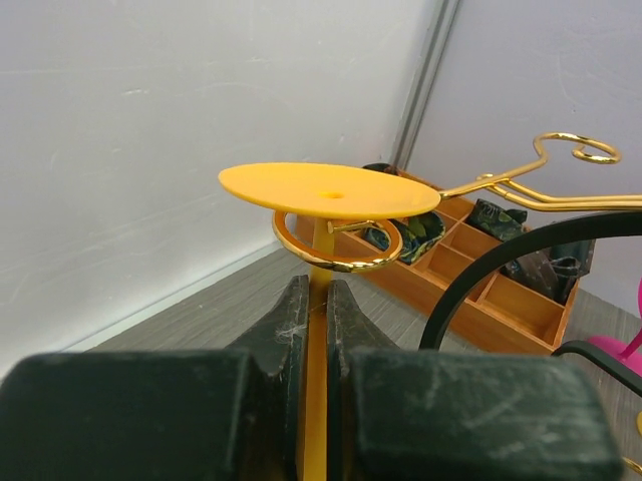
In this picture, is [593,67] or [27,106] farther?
[593,67]

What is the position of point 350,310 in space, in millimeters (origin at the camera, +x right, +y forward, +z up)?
(8, 110, -19)

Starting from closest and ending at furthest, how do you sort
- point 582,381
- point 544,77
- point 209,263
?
point 582,381, point 209,263, point 544,77

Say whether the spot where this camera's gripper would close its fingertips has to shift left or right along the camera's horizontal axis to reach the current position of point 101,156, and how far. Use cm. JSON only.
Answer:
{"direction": "left", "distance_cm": 17.4}

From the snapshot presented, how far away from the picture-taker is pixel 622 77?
20.63 inches

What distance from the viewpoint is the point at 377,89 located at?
0.591 metres

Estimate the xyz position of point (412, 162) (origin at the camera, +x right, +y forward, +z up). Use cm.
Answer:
(17.5, 75.2, 15.2)

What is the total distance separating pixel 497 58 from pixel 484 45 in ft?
0.096

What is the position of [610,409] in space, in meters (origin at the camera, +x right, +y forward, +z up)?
(0.304, 0.408, -0.176)

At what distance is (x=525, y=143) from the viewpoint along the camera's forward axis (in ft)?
2.040

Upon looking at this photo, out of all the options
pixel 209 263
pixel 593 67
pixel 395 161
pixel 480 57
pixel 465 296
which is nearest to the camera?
pixel 465 296

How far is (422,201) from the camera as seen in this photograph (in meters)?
0.123

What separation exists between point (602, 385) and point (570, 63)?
0.433 meters

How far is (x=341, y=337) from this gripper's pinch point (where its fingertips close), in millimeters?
60

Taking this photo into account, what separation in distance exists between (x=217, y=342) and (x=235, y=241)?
147 mm

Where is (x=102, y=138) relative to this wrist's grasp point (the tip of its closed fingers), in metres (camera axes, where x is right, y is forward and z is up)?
(-0.169, 0.156, 0.098)

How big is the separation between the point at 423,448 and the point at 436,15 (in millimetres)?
709

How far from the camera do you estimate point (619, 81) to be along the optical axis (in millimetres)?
528

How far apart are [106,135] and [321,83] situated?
26.8 centimetres

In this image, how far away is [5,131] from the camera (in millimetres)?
254

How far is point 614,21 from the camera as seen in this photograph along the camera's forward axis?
0.510 metres

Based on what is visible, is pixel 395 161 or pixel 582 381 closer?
pixel 582 381

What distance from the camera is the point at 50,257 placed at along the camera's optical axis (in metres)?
0.318

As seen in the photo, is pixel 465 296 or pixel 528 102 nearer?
pixel 465 296

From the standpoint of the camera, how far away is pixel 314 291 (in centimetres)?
13.2

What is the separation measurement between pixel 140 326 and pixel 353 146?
1.309ft

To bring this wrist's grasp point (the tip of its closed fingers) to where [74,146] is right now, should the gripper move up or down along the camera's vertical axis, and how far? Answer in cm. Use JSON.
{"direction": "up", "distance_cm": 8.9}
